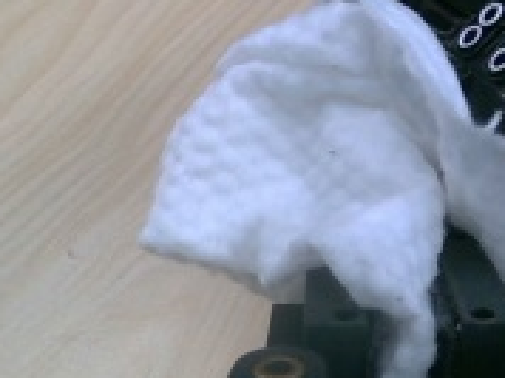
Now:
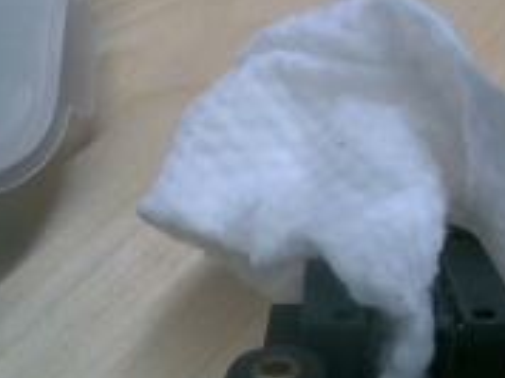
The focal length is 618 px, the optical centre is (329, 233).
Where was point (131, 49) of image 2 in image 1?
out of view
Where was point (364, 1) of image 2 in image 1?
moved
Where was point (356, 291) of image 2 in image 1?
moved
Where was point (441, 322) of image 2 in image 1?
on the gripper
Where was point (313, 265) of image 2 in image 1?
on the gripper
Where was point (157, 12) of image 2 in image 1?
out of view
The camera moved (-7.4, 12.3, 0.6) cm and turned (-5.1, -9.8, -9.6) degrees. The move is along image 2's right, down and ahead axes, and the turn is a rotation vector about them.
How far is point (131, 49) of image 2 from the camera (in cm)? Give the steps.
Same point in image 1: out of view, so can't triangulate
Estimated depth ~ 15.8 cm
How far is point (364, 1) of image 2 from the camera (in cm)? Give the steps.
Same point in image 1: it moved, so can't triangulate
Estimated depth ~ 9.0 cm
